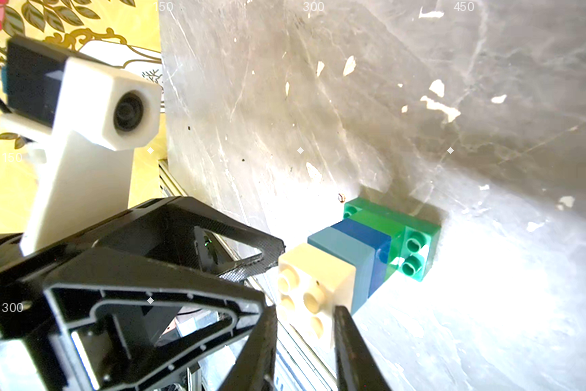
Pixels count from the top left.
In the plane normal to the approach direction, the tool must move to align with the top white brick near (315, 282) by 0.6 centimetres to the right and 0.9 centimetres up.
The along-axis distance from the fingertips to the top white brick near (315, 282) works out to 1.0 centimetres.
